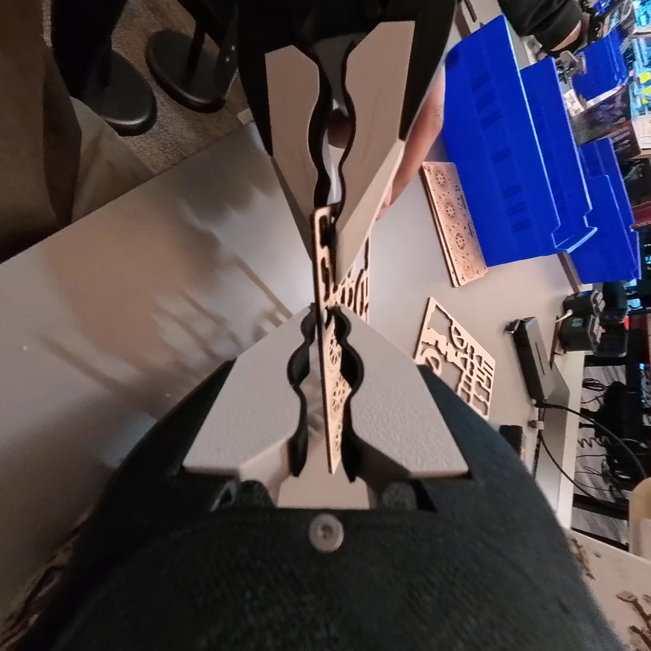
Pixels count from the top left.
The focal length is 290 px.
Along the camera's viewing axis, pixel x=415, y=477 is 2.4 in out.
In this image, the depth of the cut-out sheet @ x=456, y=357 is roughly 14.1 in.
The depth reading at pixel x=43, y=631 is 1.6 in.
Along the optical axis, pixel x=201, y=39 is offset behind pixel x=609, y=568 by 25.1 in.
